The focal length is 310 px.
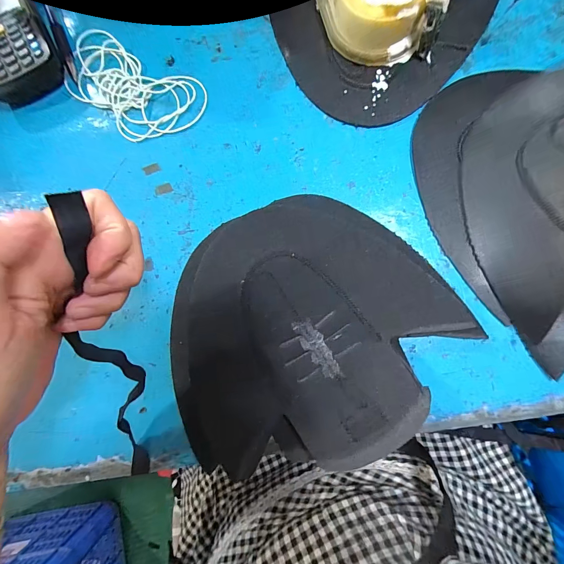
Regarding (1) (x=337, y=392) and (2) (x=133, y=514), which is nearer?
(1) (x=337, y=392)

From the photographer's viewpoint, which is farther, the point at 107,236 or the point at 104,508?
the point at 104,508

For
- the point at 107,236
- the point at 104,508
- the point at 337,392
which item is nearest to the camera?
the point at 107,236

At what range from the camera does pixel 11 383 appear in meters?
0.126

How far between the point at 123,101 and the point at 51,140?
71 millimetres

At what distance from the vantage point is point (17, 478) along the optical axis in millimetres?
247

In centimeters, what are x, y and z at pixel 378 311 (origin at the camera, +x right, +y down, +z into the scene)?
(7.3, 2.2, 23.4)

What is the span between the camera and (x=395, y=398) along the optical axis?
21.9 cm

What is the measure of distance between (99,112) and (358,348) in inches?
11.48

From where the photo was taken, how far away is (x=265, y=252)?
0.245m

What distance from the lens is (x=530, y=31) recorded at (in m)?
0.267

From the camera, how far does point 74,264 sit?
0.139 meters

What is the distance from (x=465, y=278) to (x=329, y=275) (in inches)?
4.51

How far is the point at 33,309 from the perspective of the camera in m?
0.126

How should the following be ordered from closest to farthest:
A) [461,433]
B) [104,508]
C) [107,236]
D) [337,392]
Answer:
[107,236] → [337,392] → [461,433] → [104,508]

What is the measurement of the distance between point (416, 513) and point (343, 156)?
30.7 centimetres

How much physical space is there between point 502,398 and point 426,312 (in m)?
0.093

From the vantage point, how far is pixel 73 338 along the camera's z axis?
178mm

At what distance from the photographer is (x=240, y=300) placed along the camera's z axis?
0.239 meters

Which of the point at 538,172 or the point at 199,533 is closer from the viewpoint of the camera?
the point at 538,172

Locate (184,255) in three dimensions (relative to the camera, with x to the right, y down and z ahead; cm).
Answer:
(-8.2, -2.2, 26.0)

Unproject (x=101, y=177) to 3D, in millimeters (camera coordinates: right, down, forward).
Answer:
(-153, -89, 262)

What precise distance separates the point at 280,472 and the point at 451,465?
0.589 feet
